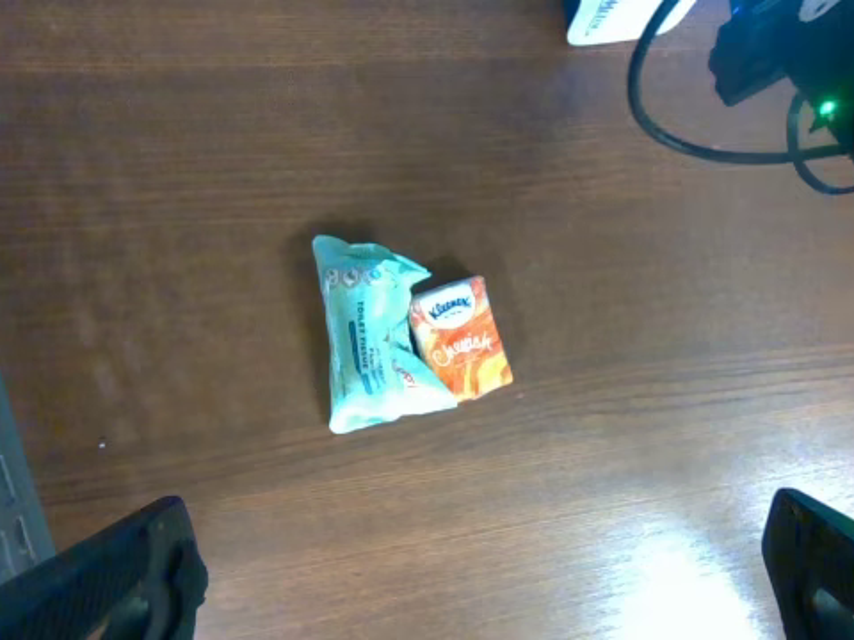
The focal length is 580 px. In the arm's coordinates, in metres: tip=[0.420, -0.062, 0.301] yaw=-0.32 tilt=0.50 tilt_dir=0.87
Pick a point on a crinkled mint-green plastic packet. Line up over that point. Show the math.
Crinkled mint-green plastic packet: at (385, 384)
Where the gripper would land: (395, 377)
Offset right in the picture: about -0.007 m
Offset up in the picture: about -0.005 m
Picture right, in the arm's axes = (cos(yaw), sin(yaw)) = (cos(-0.32), sin(-0.32)) = (0.949, -0.315)
Picture up, in the arm's axes = (-sin(yaw), cos(yaw)) = (0.315, 0.949)
Move = offset right * picture right + offset up * picture up = -0.007 * (0.949, -0.315) + (-0.005) * (0.315, 0.949) = (-0.008, -0.003) m
New position = tip + move = (0.420, -0.062) + (-0.008, -0.003) = (0.412, -0.065) m
Distance to move = sqrt((-0.008)^2 + (-0.003)^2) = 0.009 m
Lined up before moving (within 0.02 m)? 0.009 < 0.02, so yes
